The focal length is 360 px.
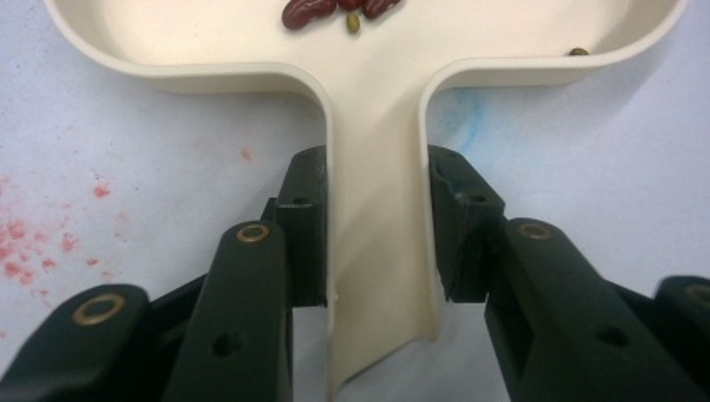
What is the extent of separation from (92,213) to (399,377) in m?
0.103

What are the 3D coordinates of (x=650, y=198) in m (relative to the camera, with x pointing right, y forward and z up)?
(0.089, 0.109, 0.001)

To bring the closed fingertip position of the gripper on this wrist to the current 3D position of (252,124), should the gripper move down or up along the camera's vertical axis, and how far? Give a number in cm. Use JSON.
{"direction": "up", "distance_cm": 1.9}

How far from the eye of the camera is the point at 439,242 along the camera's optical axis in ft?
0.277

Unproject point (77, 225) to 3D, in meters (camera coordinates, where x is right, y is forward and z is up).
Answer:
(-0.085, 0.110, -0.007)

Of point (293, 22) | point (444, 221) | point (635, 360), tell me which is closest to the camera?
point (635, 360)

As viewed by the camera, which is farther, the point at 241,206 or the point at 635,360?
the point at 241,206

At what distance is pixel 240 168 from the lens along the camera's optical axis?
0.365 ft

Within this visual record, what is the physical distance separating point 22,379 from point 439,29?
0.115 meters

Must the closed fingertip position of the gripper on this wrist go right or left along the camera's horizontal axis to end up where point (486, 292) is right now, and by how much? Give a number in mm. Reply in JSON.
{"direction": "right", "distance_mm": 23}

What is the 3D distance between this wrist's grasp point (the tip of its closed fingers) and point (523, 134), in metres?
0.050

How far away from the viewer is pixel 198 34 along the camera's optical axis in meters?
0.106

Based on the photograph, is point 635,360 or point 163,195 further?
point 163,195

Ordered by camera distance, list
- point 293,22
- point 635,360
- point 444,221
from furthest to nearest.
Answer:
1. point 293,22
2. point 444,221
3. point 635,360

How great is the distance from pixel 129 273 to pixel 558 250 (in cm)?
11.4

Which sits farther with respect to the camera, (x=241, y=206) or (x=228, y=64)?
(x=241, y=206)

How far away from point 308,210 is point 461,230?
0.031 m

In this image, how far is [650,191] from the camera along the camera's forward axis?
0.109 metres

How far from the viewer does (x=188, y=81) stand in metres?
0.093

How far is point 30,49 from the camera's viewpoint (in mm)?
115

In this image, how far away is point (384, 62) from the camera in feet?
0.348

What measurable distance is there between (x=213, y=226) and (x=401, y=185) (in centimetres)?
5.7

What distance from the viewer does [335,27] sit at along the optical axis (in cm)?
10.6

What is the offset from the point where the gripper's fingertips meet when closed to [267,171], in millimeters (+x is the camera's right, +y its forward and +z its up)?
(-32, 3, 4)

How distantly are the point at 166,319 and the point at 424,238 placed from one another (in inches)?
2.51

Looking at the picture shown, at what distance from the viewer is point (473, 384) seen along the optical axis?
104 mm

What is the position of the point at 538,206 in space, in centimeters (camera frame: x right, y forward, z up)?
(5.5, 10.9, -0.2)
